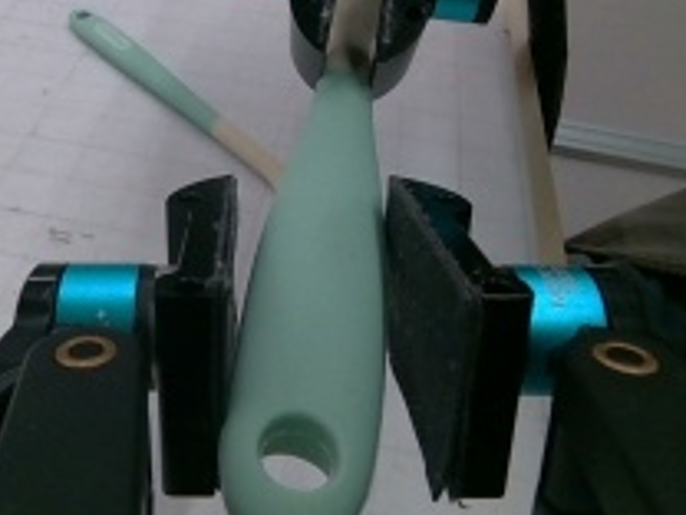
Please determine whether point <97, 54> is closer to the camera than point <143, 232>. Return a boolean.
False
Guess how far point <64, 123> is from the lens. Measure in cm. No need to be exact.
27 centimeters, roughly.
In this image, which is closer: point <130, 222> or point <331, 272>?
Point <331, 272> is the nearer one.
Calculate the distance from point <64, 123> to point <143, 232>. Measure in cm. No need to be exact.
Straight line: 7 centimeters.
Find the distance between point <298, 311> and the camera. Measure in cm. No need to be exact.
It's about 8 centimeters away.
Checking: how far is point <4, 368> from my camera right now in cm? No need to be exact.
Close to 7 centimeters.
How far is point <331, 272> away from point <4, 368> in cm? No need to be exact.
4 centimeters
